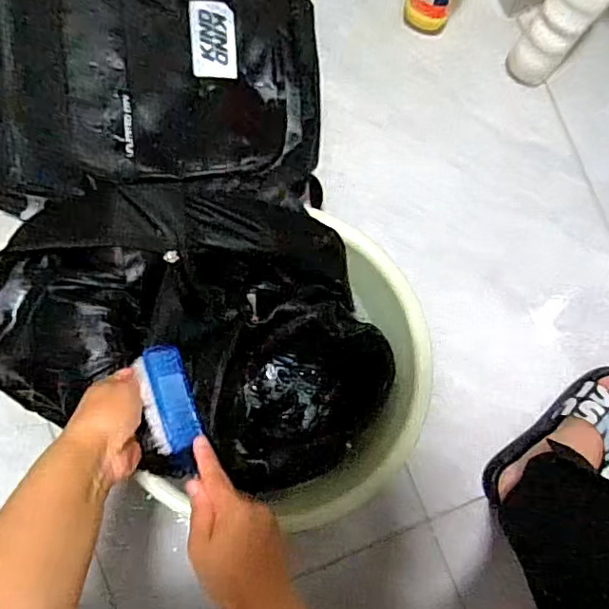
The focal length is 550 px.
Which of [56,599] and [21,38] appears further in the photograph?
[21,38]

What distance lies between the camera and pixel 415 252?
78.3 centimetres

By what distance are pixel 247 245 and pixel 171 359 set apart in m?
0.157

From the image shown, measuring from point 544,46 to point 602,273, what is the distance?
1.041 ft

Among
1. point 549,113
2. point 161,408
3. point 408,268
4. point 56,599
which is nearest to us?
point 56,599

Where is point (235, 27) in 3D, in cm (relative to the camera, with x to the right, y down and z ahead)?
(-8.8, -35.0, 76.5)

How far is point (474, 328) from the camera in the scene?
0.779 meters

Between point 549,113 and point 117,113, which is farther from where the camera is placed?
point 549,113

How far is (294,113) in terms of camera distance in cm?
75.6

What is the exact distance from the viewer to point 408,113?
859 mm

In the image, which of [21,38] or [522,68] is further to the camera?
[522,68]

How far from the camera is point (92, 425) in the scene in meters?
0.430

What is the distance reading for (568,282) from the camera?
0.799m

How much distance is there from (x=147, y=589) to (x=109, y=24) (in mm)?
706

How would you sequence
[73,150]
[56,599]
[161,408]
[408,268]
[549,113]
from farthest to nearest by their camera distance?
[549,113] > [408,268] > [73,150] > [161,408] > [56,599]

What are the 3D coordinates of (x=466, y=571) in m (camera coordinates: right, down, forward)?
(0.217, 0.358, 0.691)

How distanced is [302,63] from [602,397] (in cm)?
59.0

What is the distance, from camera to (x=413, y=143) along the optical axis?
844 mm

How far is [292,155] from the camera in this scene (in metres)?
0.736

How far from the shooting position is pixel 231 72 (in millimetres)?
764

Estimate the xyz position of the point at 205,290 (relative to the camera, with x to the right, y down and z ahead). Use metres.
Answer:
(-0.101, -0.011, 0.575)

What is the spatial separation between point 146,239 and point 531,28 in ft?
1.968

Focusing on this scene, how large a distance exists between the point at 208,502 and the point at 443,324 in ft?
1.497
